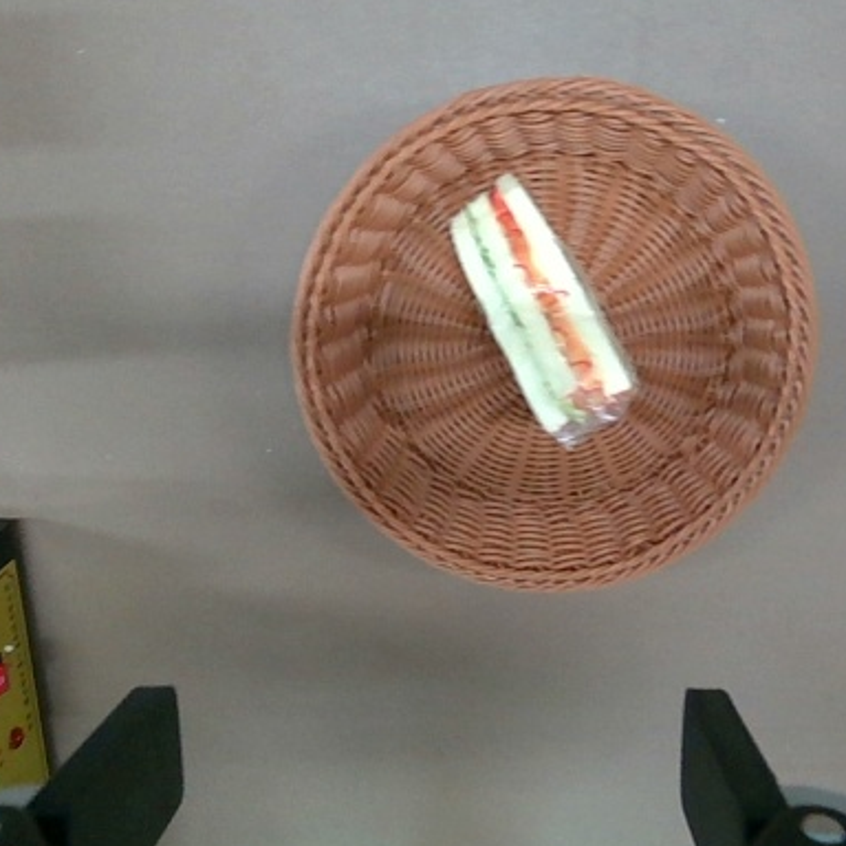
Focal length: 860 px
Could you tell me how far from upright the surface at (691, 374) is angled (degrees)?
85
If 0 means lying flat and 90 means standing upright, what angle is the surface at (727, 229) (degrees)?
62
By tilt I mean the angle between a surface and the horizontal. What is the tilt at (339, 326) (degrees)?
59
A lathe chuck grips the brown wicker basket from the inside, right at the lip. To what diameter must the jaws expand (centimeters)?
27.3
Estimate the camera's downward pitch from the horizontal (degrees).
72
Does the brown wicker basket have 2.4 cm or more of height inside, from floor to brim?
yes
